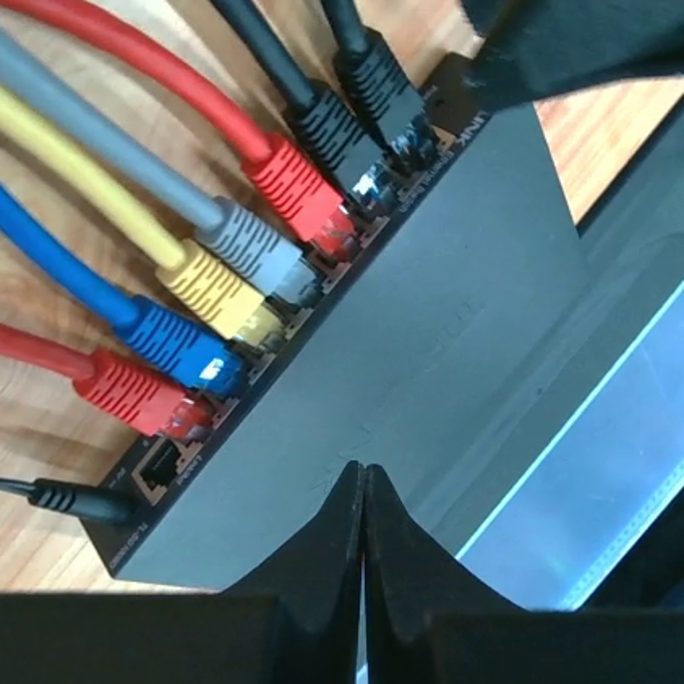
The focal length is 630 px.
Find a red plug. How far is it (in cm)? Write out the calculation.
Position in the image: (123, 388)
Opposite edges: (129, 424), (160, 372)
Span in pixels = √((160 − 129)² + (424 − 372)²) = 61 px
Actual span ≈ 1.4 cm
Distance = focal length × actual span / span in pixels = 630 × 1.4 / 61 = 14.5 cm
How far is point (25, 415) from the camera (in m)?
0.146
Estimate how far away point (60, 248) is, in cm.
11.7
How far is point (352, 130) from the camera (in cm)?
14.0
